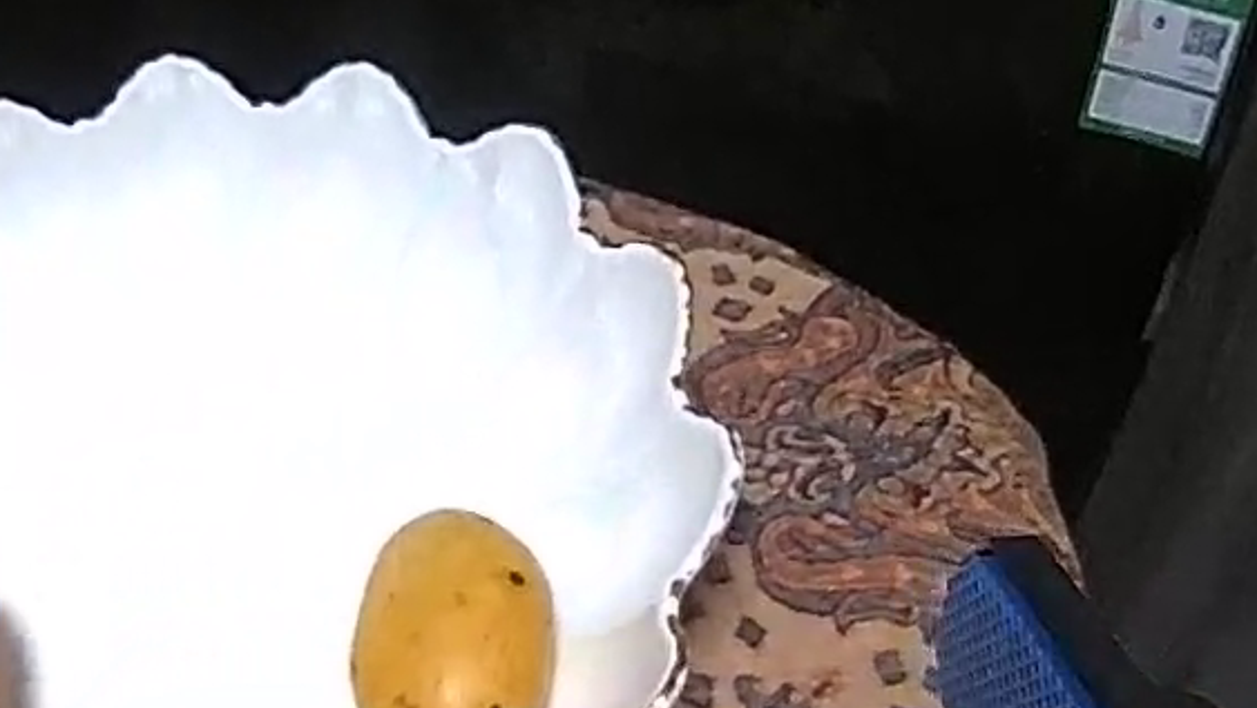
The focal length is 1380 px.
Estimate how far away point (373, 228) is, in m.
0.419
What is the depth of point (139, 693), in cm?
33.5
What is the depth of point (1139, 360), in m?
0.474
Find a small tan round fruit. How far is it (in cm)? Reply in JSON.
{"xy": [449, 664], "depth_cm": 29.8}
